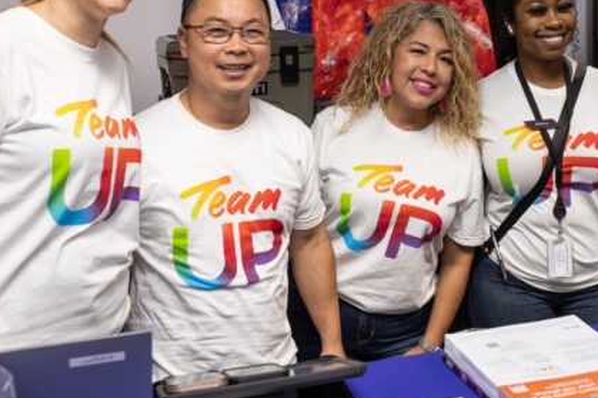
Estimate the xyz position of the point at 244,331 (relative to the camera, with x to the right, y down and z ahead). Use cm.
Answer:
(-10, 25, 174)

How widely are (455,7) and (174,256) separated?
2.65m

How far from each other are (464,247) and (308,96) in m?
1.60

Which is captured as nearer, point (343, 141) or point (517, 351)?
point (517, 351)

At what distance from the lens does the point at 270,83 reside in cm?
347

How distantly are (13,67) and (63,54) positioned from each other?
10 cm

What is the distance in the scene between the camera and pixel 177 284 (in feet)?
5.66

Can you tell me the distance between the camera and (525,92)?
6.92ft

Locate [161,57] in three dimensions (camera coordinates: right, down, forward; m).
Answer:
(-0.53, -0.56, 3.53)

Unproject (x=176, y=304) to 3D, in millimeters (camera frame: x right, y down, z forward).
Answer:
(-225, 195, 1743)

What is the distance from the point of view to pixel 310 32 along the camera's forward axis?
3.85 meters

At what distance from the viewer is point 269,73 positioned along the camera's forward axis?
3.45 m

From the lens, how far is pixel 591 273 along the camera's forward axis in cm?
209

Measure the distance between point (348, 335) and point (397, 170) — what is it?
39cm

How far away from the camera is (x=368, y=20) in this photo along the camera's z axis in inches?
154

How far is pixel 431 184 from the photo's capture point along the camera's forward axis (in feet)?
6.44

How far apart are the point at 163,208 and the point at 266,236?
199 mm

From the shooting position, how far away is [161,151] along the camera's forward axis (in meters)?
1.72

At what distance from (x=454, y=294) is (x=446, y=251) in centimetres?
10

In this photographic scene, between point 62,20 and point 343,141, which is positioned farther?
point 343,141

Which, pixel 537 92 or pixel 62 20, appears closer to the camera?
pixel 62 20
